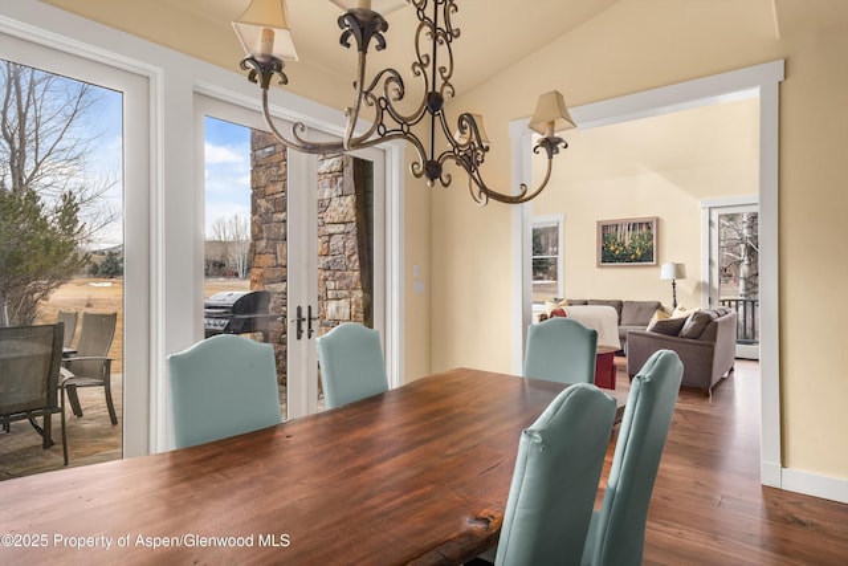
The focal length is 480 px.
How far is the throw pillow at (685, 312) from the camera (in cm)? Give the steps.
Edge pixels: (673, 311), (699, 309)
Real span ≈ 35.2 cm
Span in pixels = √((699 - 673)² + (311 - 309)²) = 26 px
Distance from the camera = focal length · real span / span in pixels = 480 · 35.2 / 26 = 649.8 cm
